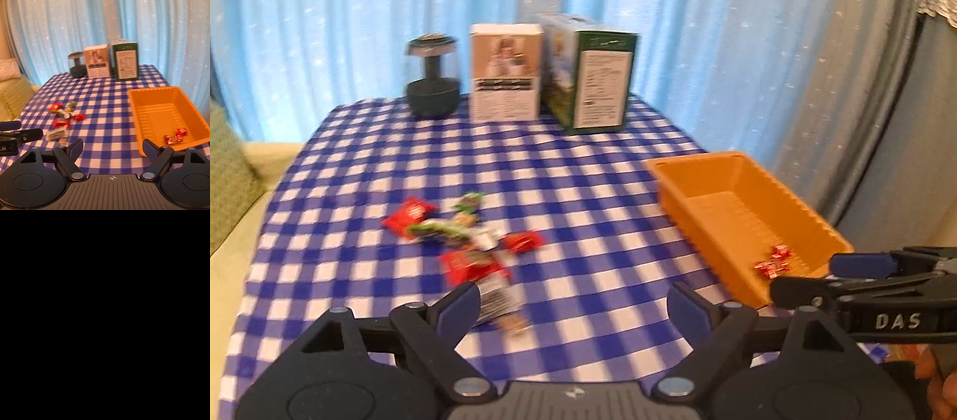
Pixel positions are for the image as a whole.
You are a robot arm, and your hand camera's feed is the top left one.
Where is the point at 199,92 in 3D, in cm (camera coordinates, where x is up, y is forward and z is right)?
(12.1, 79.6, 79.8)

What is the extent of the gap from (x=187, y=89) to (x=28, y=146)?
1.106m

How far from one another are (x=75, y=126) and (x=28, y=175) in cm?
38.8

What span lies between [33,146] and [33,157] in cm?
38.4

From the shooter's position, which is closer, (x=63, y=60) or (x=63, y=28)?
(x=63, y=28)

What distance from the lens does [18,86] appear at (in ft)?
3.725

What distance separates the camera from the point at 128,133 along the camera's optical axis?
36.7 cm

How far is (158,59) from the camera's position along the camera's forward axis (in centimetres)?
80.5

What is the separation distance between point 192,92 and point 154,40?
0.522m

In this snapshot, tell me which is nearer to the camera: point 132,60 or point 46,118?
point 46,118

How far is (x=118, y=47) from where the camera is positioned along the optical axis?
533 mm

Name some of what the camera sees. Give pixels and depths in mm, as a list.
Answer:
- checked counter [106, 103]: 509 mm
- green box [126, 62]: 580 mm
- orange tray [199, 116]: 280 mm

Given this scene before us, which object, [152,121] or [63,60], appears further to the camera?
[63,60]

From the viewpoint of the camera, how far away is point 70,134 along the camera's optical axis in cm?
40.1

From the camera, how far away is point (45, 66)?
1.247 meters

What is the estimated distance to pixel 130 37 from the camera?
2.659 feet

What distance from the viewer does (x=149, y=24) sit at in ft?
2.118

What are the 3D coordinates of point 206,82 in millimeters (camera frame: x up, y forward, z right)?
(205, 727, 832)
